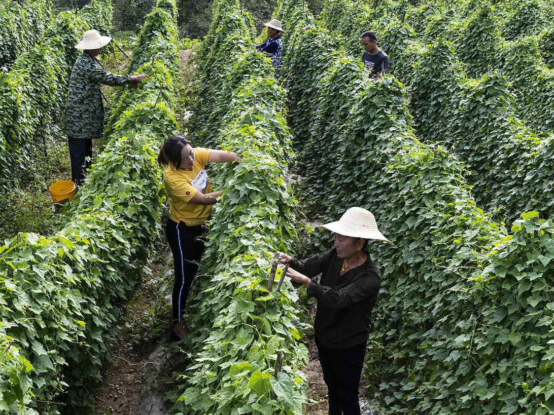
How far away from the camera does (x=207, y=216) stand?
16.3 feet

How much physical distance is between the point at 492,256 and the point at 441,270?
0.76 m

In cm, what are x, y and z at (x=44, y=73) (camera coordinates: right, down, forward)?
(-440, -254, 968)

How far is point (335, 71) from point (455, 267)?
472 cm

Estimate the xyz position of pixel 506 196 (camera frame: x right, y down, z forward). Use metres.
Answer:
(2.97, -0.14, 6.63)

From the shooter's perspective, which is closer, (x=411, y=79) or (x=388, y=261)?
(x=388, y=261)

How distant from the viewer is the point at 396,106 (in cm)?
679

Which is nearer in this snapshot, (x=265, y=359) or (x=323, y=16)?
(x=265, y=359)

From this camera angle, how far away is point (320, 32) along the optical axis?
10741 mm

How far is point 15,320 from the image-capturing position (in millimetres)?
3247

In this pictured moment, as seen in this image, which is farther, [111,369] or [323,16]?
[323,16]

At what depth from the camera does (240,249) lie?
13.2 feet

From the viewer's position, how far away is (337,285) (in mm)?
3682

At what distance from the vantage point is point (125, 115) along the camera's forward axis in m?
7.00

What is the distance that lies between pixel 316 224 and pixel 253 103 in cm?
190

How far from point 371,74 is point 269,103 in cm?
264

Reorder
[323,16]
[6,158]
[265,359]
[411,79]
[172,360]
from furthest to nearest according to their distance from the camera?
[323,16]
[411,79]
[6,158]
[172,360]
[265,359]

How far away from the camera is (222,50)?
1089 centimetres

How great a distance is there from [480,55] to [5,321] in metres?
11.3

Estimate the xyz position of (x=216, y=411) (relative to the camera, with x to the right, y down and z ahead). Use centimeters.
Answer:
(-33, 112, 280)

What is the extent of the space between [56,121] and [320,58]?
561cm

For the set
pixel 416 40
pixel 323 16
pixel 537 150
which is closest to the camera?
pixel 537 150

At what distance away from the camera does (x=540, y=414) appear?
3.00 metres
